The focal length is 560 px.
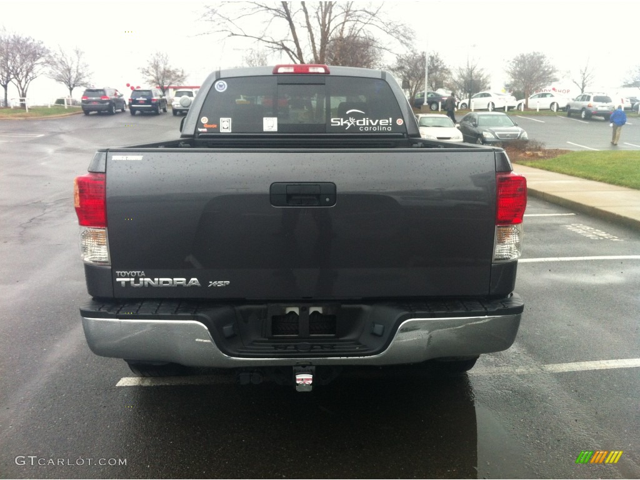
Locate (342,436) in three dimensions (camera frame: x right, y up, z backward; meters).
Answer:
(0.13, -1.16, -3.32)

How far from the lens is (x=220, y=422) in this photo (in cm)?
346

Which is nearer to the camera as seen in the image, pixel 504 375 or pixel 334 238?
pixel 334 238

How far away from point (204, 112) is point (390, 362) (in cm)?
285

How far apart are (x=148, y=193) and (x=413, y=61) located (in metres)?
45.4

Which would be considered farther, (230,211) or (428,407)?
(428,407)

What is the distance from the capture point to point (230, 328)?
9.61ft

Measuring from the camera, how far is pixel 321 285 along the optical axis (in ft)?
9.59

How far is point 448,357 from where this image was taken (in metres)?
3.18

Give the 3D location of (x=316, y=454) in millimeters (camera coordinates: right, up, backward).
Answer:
(-19, -1195, -3133)

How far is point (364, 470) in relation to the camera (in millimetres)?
2990

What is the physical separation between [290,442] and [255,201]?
56.8 inches

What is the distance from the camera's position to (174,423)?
11.3 ft

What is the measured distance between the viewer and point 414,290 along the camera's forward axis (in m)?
2.95

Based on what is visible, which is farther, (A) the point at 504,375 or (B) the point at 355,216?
(A) the point at 504,375

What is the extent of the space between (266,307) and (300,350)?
0.95 ft

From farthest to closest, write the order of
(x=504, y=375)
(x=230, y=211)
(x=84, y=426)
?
(x=504, y=375)
(x=84, y=426)
(x=230, y=211)

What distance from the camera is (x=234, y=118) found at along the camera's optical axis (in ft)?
15.5

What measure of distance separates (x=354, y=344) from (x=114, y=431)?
5.11ft

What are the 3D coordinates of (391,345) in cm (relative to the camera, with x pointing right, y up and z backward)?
(37, -55, -289)

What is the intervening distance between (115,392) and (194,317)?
140 centimetres

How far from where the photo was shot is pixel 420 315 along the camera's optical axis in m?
2.89

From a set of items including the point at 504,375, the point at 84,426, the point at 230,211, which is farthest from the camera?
the point at 504,375
